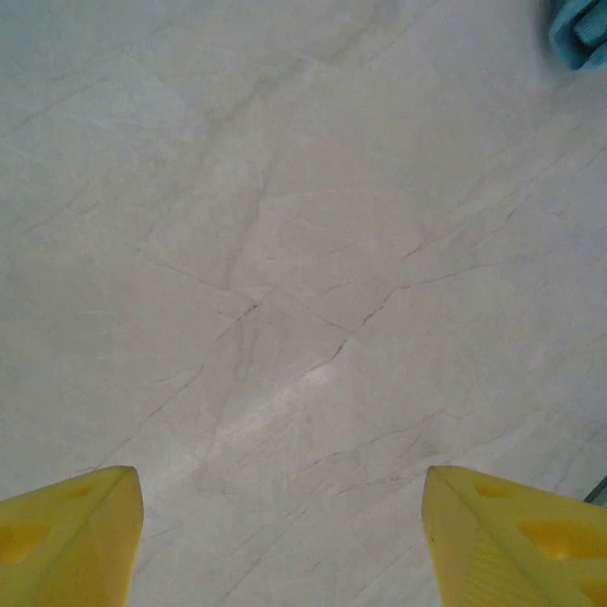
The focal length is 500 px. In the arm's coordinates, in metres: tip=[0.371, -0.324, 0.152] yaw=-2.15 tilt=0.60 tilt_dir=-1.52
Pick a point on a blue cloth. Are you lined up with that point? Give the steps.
Blue cloth: at (596, 34)
Going straight down, the gripper lands at: (131, 360)
Error right in the picture ≈ 0.248 m
Error up in the picture ≈ 0.160 m
Picture right, in the arm's axes = (cos(yaw), sin(yaw)) = (cos(-2.15), sin(-2.15)) = (-0.547, -0.837)
Picture up, in the arm's axes = (-sin(yaw), cos(yaw)) = (0.837, -0.547)
Move = error right * picture right + error up * picture up = 0.248 * (-0.547, -0.837) + 0.160 * (0.837, -0.547) = (-0.002, -0.295) m
New position = tip + move = (0.371, -0.324) + (-0.002, -0.295) = (0.369, -0.619) m
Distance to move = sqrt((-0.002)^2 + (-0.295)^2) = 0.295 m
Lined up (within 0.02 m)? 0.295 >= 0.02, so no
